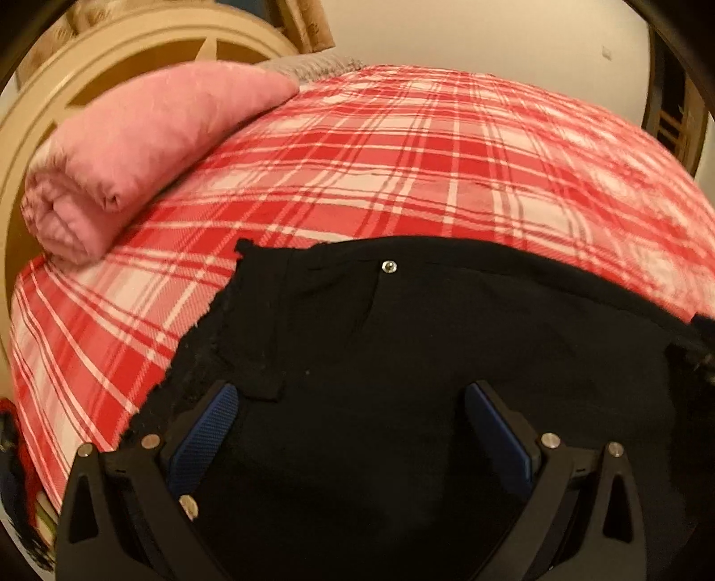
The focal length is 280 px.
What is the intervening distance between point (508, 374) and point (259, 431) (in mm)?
113

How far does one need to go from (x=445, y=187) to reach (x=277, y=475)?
23.5 centimetres

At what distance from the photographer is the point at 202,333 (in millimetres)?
144

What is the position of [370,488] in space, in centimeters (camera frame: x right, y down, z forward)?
(0.8, 7.0, 8.8)

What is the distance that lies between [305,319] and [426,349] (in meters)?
0.059

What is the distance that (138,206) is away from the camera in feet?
0.863

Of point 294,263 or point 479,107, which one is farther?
point 479,107

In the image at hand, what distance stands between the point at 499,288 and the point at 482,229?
65 mm

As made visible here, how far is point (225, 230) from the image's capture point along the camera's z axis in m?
0.214

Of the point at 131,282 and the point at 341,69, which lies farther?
the point at 341,69

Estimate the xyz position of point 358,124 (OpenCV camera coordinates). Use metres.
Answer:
(0.012, -0.251, 0.325)

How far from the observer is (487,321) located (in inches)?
4.79

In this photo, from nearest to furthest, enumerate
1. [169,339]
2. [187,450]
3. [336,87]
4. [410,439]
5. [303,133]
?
[187,450] → [410,439] → [169,339] → [303,133] → [336,87]

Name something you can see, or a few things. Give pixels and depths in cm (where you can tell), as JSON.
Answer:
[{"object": "red-and-white plaid bedspread", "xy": [402, 156], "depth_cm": 25.2}, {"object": "small silver stud", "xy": [389, 267], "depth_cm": 14.6}, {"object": "pale wall", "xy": [491, 35]}, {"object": "black fabric pants", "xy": [425, 357], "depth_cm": 11.5}, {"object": "cream-coloured curved wooden headboard", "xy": [67, 80]}, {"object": "rolled pink blanket", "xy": [148, 148], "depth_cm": 22.2}]

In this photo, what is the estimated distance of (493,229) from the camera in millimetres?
174

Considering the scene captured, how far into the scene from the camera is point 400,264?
146 mm

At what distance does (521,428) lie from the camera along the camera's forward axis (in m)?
0.069

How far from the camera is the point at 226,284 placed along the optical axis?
0.547 feet
